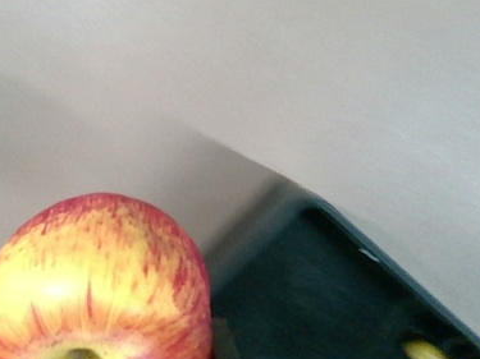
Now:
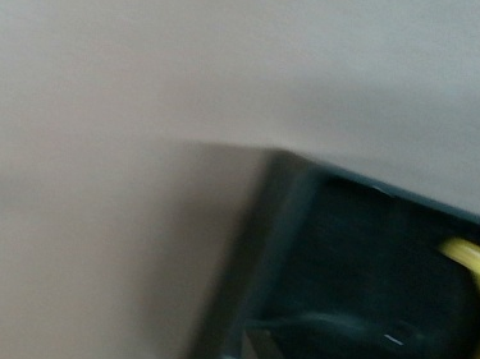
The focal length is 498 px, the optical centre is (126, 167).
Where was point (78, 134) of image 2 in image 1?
[101, 85]
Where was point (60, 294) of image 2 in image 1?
hidden
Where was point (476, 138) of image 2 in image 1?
out of view
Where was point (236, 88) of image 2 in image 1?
[268, 101]
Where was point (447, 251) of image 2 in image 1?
[410, 351]
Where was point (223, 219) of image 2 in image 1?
[204, 222]
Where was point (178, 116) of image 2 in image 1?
[202, 106]
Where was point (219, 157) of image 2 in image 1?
[224, 161]
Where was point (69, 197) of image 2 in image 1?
[69, 141]
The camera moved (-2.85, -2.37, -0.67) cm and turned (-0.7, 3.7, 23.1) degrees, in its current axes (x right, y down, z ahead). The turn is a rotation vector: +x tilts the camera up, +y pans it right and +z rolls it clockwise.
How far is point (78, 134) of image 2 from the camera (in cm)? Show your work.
In image 1: (101, 85)
Lens distortion: small
With the camera's turn undone = (101, 85) rotated by (0.7, -3.7, -23.1) degrees = (38, 101)
Shift in x = 38 - 78 = -40 px
Pixels from centre = 38 - 126 = -88 px
Depth = (focal length * move right - pixels from centre * move ahead) / shift = (498 * (-2.85) - (-88) * (-0.67)) / (-40) = (-1419.3 - 58.96) / (-40) = -1478.26 / (-40) = 37.0 cm
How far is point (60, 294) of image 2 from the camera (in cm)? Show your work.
In image 1: hidden, so can't triangulate
Depth by eye ≈ 39.6 cm
